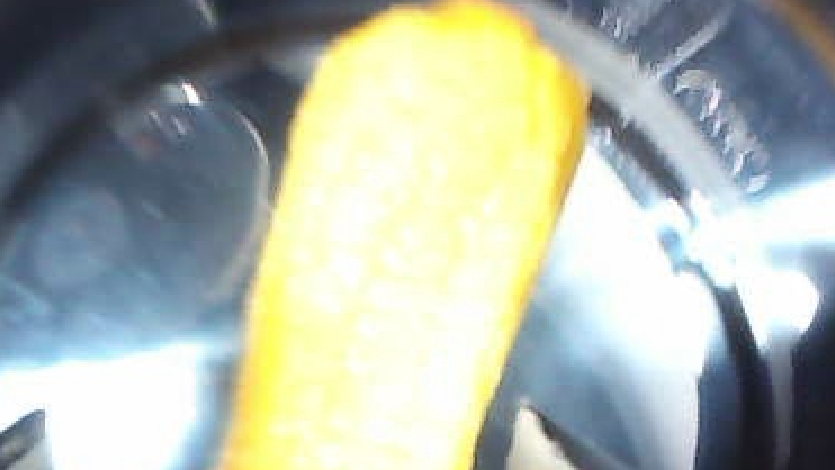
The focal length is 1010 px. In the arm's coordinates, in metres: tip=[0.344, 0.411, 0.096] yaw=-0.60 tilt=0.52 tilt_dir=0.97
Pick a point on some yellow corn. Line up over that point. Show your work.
Yellow corn: pixel (415, 378)
Spot straight below the gripper: (285, 433)
Error right in the picture ≈ 0.015 m
Error up in the picture ≈ 0.007 m
Picture right, in the arm's axes = (cos(yaw), sin(yaw)) = (cos(-0.60), sin(-0.60)) = (0.825, -0.565)
Picture up, in the arm's axes = (-sin(yaw), cos(yaw)) = (0.565, 0.825)
Move = error right × picture right + error up × picture up = 0.015 × (0.825, -0.565) + 0.007 × (0.565, 0.825) = (0.016, -0.003) m
Target = tip + move = (0.344, 0.411) + (0.016, -0.003) = (0.360, 0.408) m
Length of the move = √(0.016² + (-0.003)²) = 0.016 m
Lined up before moving (within 0.02 m)? 0.016 < 0.02, so yes
